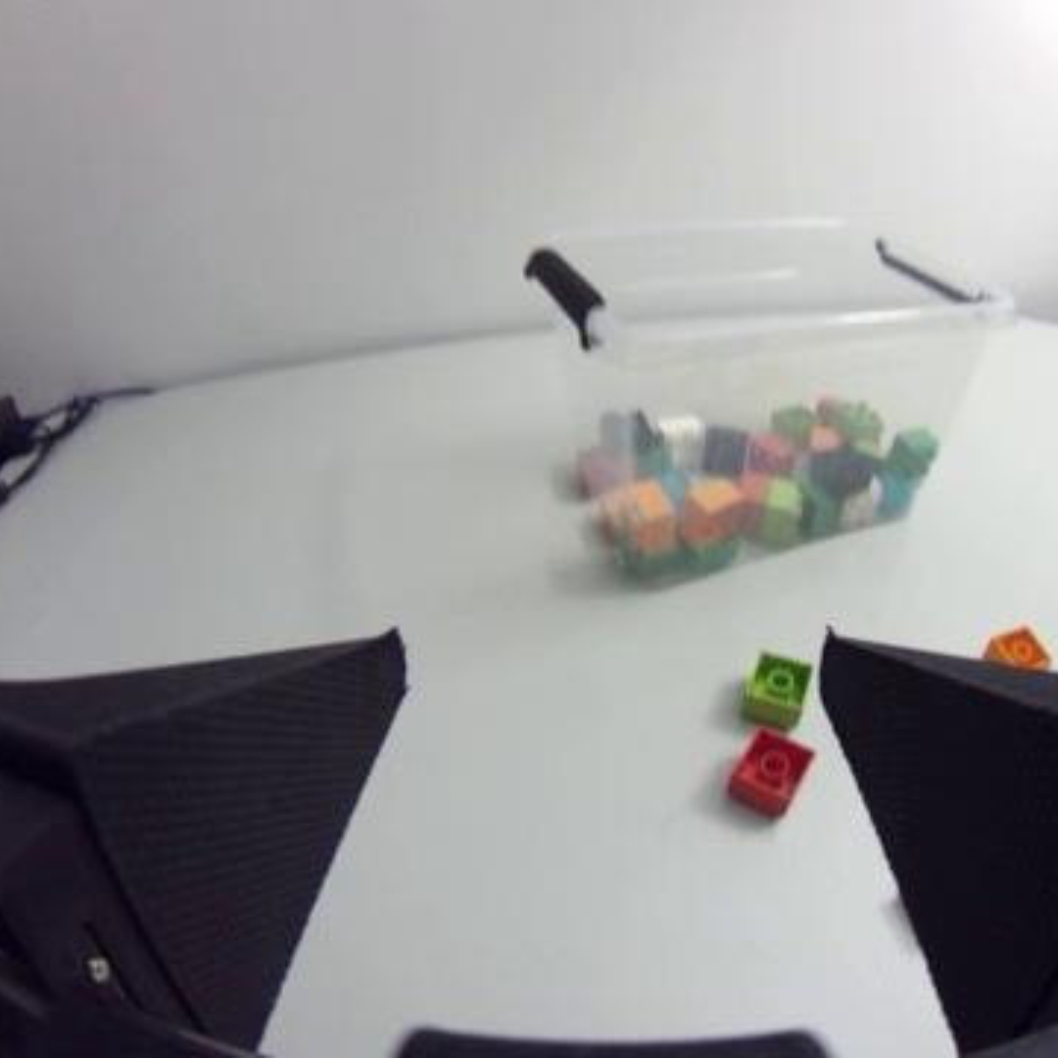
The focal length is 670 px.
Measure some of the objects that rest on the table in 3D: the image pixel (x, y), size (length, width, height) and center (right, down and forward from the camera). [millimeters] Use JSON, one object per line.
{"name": "red toy block", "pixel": [771, 768], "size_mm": [36, 31, 22], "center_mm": [112, 121, 291]}

